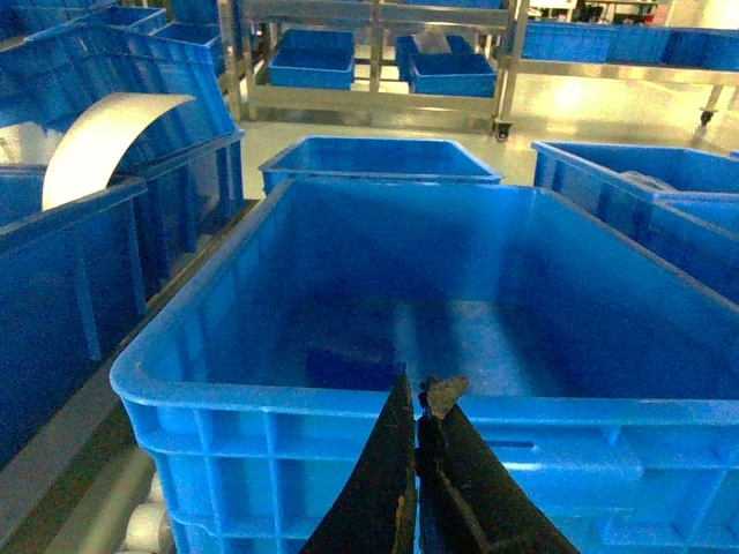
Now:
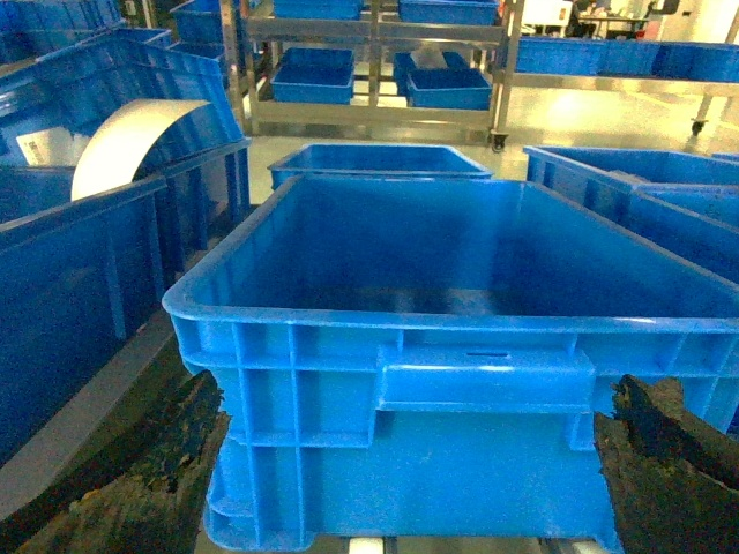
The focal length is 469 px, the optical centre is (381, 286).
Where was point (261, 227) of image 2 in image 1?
[245, 251]
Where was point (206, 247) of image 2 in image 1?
[193, 249]
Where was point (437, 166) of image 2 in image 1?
[440, 164]
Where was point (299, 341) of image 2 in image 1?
[279, 424]
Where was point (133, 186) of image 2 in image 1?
[107, 193]
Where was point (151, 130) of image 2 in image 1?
[129, 129]
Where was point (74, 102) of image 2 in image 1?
[45, 94]
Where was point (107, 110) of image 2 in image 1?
[82, 104]
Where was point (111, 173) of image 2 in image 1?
[84, 177]
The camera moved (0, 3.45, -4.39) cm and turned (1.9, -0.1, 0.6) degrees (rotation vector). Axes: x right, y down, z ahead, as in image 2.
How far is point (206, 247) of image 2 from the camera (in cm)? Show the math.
In image 1: (193, 249)
Lens distortion: small
Without the rotation = (193, 249) rotated by (-1.9, 0.1, -0.6) degrees = (194, 267)
Disparity in y = 267 − 247 = 20 px
Pixels from centre = 267 − 286 = -19 px
Depth = (focal length × move down − pixels from centre × move ahead) ÷ disparity = (469 × 3.45 − (-19) × (-4.39)) ÷ 20 = (1618.05 − 83.41) ÷ 20 = 1534.64 ÷ 20 = 76.7 cm
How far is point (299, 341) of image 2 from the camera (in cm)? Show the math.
In image 1: (279, 424)
Lens distortion: small
Without the rotation = (279, 424) rotated by (-1.9, 0.1, -0.6) degrees = (280, 442)
Disparity in y = 442 − 341 = 101 px
Pixels from centre = 442 − 286 = 156 px
Depth = (focal length × move down − pixels from centre × move ahead) ÷ disparity = (469 × 3.45 − 156 × (-4.39)) ÷ 101 = (1618.05 − (-684.84)) ÷ 101 = 2302.89 ÷ 101 = 22.8 cm
